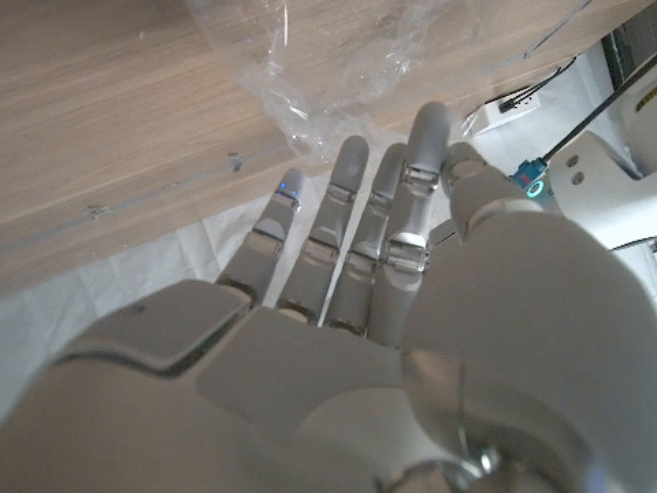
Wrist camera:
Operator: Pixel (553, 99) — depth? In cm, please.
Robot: 70.7 cm
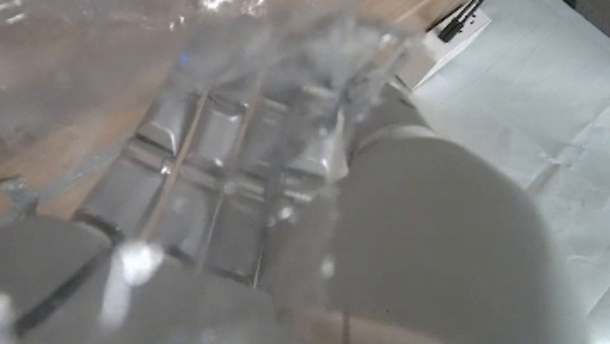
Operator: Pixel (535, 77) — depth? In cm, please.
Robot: 69.5 cm
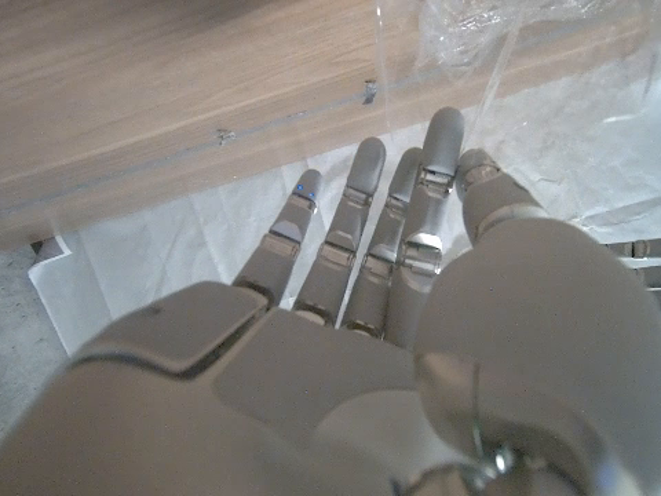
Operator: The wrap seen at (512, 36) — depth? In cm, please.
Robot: 30.4 cm
